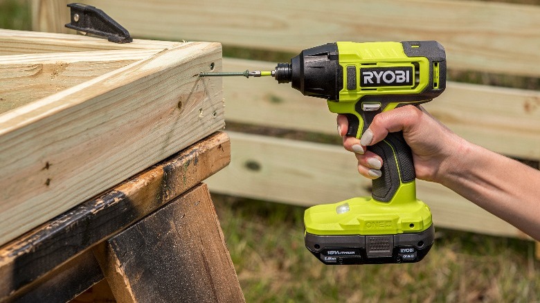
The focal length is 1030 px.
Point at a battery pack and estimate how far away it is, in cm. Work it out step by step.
Position in the image: (371, 248)
Edge pixels: (307, 248), (432, 244)
Apparent size = √((432 − 307)² + (248 − 244)²) = 125 px
Physical size ≈ 11.5 cm
Distance from the camera = focal length × physical size / apparent size = 1030 × 11.5 / 125 = 94.8 cm
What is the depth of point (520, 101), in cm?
138.2
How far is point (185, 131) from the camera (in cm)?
83.5
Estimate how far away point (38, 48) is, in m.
0.89
